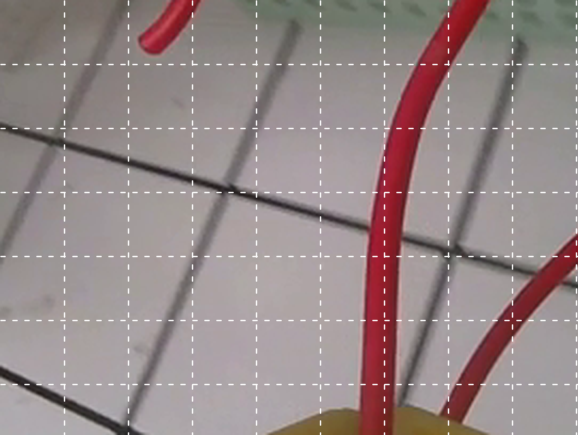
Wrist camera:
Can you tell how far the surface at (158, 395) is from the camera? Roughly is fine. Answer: approx. 33 cm
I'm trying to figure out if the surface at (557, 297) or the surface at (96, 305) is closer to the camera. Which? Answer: the surface at (557, 297)
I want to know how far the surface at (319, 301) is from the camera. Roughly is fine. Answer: approx. 31 cm
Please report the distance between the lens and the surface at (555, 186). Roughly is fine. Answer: approx. 29 cm
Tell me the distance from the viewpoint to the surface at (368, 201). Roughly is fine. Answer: approx. 32 cm
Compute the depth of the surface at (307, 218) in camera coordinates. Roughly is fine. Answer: approx. 33 cm
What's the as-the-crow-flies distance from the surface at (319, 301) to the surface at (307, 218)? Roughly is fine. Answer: approx. 3 cm
